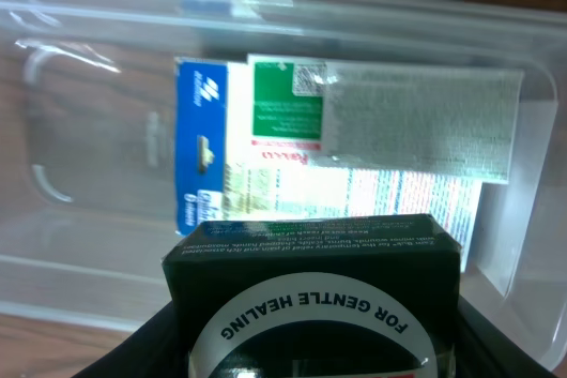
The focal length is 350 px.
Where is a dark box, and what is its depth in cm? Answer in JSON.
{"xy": [317, 300], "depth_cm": 7.2}
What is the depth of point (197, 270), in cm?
7.1
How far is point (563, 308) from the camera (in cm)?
23.1
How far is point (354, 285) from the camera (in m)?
0.072
